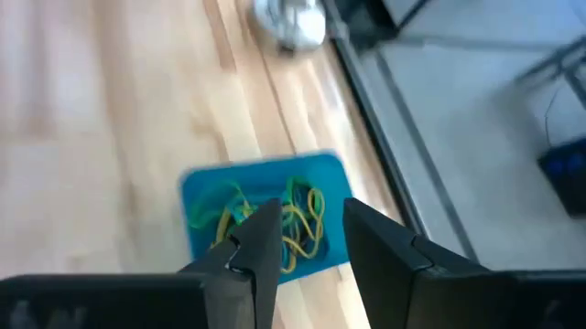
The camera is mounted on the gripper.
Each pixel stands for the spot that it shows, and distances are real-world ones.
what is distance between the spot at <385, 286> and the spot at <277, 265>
0.03 m
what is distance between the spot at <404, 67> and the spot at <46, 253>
2.08 m
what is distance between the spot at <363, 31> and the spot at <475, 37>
1.43 m
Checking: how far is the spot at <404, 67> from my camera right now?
1.96 m
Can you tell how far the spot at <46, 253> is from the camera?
0.27 m
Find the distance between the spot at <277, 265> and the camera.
0.09 m
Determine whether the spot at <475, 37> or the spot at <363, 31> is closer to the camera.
the spot at <363, 31>
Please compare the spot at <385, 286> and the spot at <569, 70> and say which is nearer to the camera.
the spot at <385, 286>
